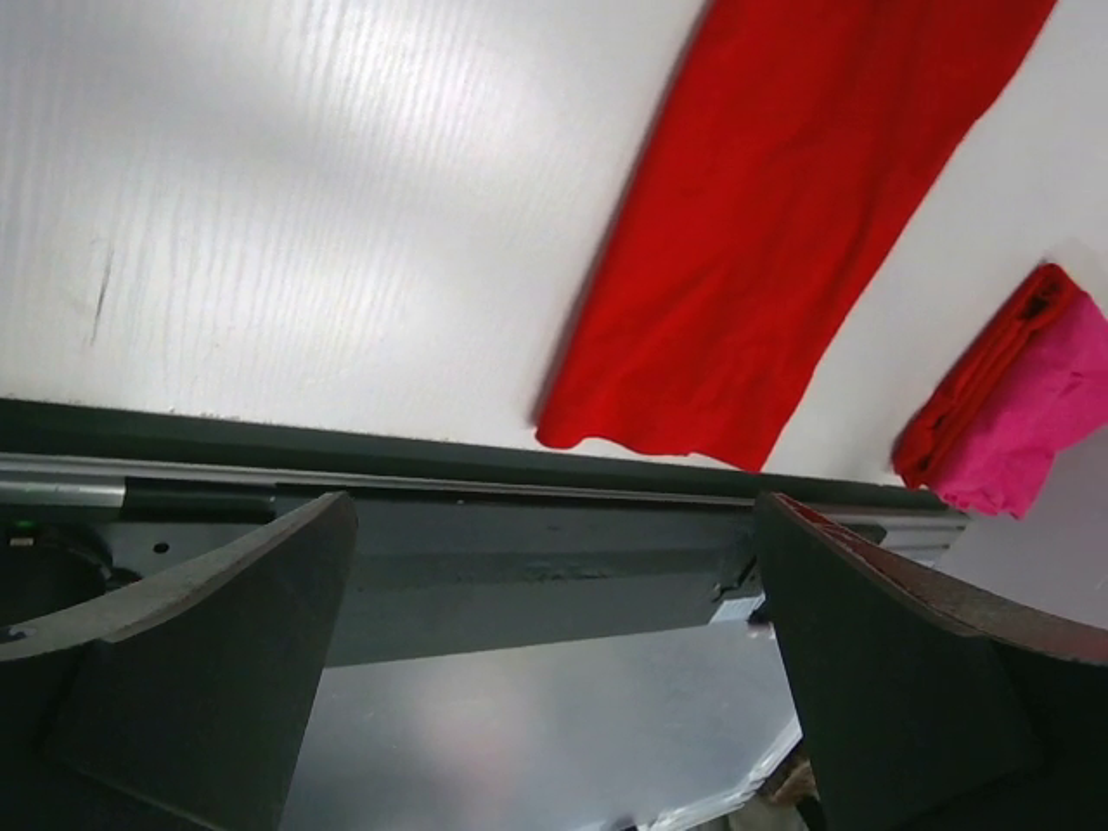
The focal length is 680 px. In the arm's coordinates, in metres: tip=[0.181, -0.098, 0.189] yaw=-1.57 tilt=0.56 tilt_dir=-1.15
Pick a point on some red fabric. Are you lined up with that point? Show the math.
Red fabric: at (814, 120)
Where the gripper would land: (336, 234)
Offset right in the picture ~ 0.242 m
Offset up in the picture ~ 0.016 m
Picture right, in the arm's axes = (cos(yaw), sin(yaw)) = (cos(-1.57), sin(-1.57)) = (0.001, -1.000)
Picture up, in the arm's axes = (-sin(yaw), cos(yaw)) = (1.000, 0.001)
Move = offset right * picture right + offset up * picture up = 0.242 * (0.001, -1.000) + 0.016 * (1.000, 0.001) = (0.016, -0.242) m
Goal = tip + move = (0.181, -0.098) + (0.016, -0.242) = (0.197, -0.340) m
Length of the move = sqrt(0.016**2 + (-0.242)**2) = 0.243 m
Lined up (within 0.02 m)? 0.243 >= 0.02, so no
